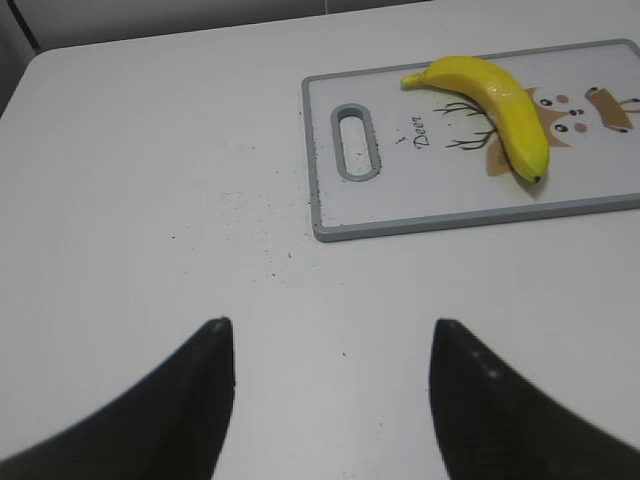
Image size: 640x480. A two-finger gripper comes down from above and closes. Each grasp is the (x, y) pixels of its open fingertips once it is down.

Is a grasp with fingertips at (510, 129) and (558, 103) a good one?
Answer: No

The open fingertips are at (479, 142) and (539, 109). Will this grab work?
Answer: Yes

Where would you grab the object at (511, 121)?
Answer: [[467, 129], [535, 96]]

